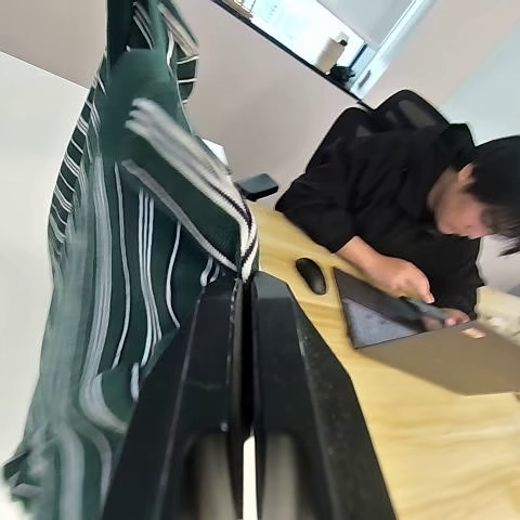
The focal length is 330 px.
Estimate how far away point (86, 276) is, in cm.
15.9
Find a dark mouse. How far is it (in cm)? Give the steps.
Location: (310, 276)
Edges: (301, 258), (324, 293)
Size in the image = sqrt((324 - 301)^2 + (293 - 258)^2) = 42 px
Real size: about 9.4 cm
Depth = focal length * real size / size in the image = 330 * 9.4 / 42 = 73.9 cm
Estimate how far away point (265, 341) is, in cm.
6.6
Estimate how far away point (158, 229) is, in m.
0.114
